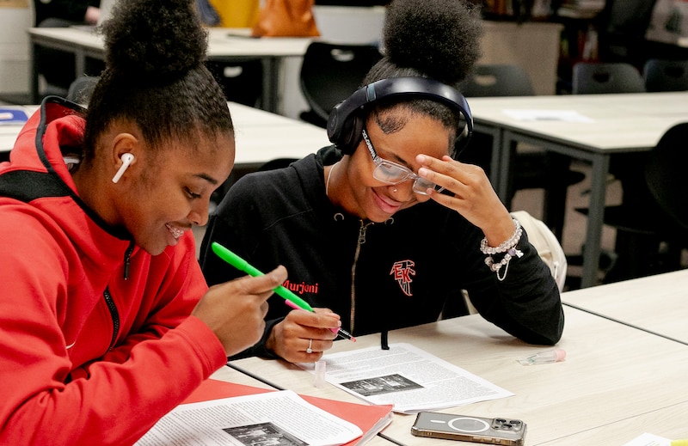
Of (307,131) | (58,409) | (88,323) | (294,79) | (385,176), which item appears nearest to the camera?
(58,409)

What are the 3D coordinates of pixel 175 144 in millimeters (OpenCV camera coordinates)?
(-207, -96, 1096)

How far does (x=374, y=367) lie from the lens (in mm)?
1474

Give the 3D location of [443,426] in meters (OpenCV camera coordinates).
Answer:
(0.14, 0.28, 1.24)

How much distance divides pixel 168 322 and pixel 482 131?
2437 mm

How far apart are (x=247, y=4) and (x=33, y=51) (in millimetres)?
1386

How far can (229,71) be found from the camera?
189 inches

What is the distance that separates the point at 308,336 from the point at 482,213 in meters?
0.37

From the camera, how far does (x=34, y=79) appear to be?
200 inches

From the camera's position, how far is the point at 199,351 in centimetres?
108

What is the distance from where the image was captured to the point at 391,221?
1.73 meters

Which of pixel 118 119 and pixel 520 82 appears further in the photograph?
pixel 520 82

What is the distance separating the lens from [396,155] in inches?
60.1

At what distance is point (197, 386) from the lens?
1.08 m

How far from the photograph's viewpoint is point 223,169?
3.74ft

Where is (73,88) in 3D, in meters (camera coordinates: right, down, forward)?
(-0.70, -0.35, 2.29)

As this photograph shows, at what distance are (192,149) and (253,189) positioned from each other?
59 cm

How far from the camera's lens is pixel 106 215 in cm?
114

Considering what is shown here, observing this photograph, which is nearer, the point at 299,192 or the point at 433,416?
the point at 433,416

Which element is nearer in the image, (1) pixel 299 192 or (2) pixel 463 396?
(2) pixel 463 396

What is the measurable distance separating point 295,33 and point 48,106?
4203 mm

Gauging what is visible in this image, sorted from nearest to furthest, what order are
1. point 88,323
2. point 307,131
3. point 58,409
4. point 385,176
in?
point 58,409 → point 88,323 → point 385,176 → point 307,131

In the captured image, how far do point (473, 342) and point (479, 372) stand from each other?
0.51 ft
